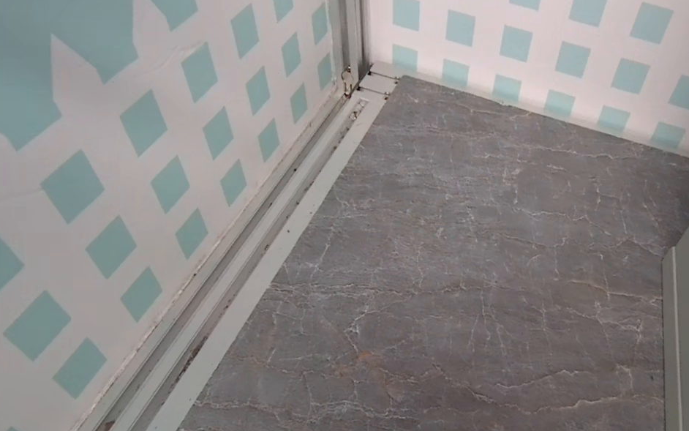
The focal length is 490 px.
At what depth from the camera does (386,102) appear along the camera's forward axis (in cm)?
51.2

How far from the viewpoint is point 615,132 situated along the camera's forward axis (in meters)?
0.501

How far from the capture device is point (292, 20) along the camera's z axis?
493 millimetres

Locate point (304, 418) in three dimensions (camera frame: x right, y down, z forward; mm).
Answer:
(-23, 118, 306)

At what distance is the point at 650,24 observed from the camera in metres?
0.426

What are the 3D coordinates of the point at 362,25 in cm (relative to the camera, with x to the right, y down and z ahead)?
(2.6, -18.9, 56.6)

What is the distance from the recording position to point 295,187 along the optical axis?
44.9cm

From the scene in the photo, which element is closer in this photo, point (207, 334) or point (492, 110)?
point (207, 334)

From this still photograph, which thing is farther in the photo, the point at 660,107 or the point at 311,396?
the point at 660,107

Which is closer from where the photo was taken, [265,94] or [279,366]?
[279,366]

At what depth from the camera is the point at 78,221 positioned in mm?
336

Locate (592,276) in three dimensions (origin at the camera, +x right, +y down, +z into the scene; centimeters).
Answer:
(19.6, 4.4, 35.4)

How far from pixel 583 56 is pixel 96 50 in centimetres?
40.6

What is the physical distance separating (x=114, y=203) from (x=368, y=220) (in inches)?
6.74

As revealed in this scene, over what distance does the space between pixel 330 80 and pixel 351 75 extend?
0.078ft

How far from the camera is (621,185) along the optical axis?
0.416 metres

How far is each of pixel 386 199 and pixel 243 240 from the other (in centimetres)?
13.1

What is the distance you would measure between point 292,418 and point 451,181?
232 millimetres

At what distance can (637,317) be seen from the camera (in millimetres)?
327

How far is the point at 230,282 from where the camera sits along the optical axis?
39.1 cm

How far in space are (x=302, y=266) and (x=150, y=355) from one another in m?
0.130

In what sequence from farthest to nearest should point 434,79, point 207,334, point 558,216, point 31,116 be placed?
point 434,79
point 558,216
point 207,334
point 31,116

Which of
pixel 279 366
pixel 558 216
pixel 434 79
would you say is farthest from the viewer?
pixel 434 79
